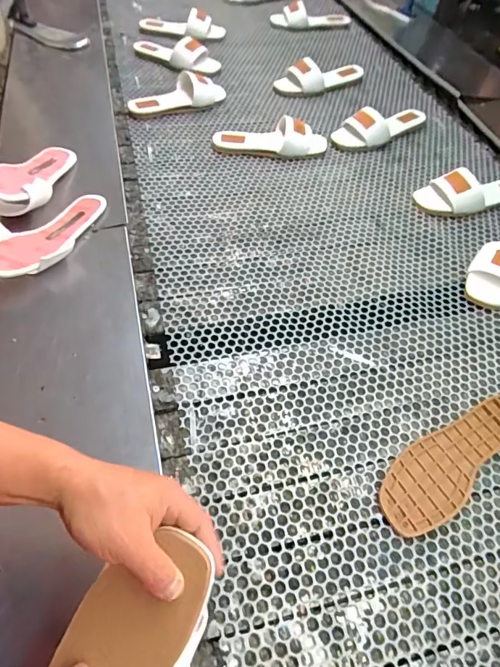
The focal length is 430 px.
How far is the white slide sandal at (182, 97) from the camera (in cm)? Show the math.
Edges: (127, 105), (225, 90)
True size: about 24.4 cm
Size in pixels = sqrt((225 - 127)^2 + (105 - 90)^2) = 99 px
Distance from the camera = focal length * true size / size in pixels = 430 * 24.4 / 99 = 106.0 cm
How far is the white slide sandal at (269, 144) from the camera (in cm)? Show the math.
Edges: (212, 135), (327, 147)
True size: about 25.8 cm
Size in pixels = sqrt((327 - 212)^2 + (147 - 135)^2) = 116 px
Distance from the camera = focal length * true size / size in pixels = 430 * 25.8 / 116 = 95.6 cm
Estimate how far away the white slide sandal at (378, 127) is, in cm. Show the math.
Edges: (337, 148), (413, 109)
True size: about 20.4 cm
Size in pixels = sqrt((413 - 337)^2 + (148 - 109)^2) = 85 px
Distance from the camera = focal length * true size / size in pixels = 430 * 20.4 / 85 = 103.2 cm
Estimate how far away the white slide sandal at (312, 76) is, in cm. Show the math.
Edges: (274, 81), (359, 80)
True size: about 23.0 cm
Size in pixels = sqrt((359 - 274)^2 + (81 - 80)^2) = 85 px
Distance from the camera = focal length * true size / size in pixels = 430 * 23.0 / 85 = 116.4 cm
